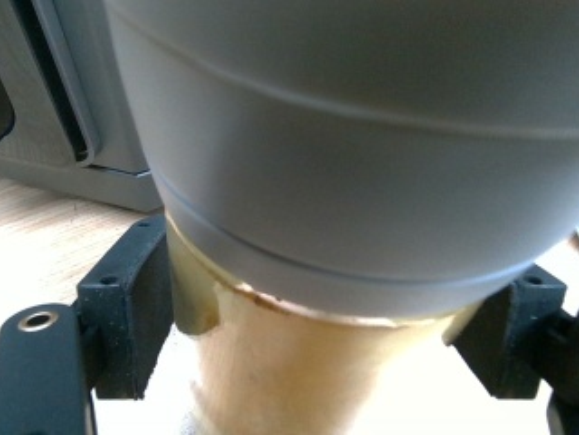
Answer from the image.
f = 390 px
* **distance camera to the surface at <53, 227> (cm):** 15
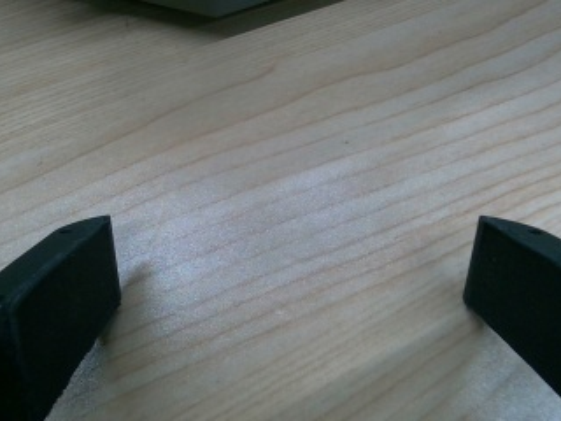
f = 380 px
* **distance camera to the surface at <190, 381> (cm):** 8
